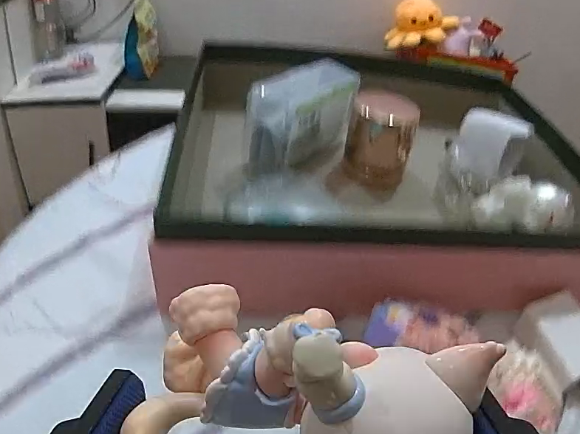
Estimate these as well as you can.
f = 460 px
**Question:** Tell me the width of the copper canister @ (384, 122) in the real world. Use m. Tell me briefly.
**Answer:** Around 0.044 m, I'd say.

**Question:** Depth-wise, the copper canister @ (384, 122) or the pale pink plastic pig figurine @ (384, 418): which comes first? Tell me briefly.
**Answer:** Looks like the pale pink plastic pig figurine.

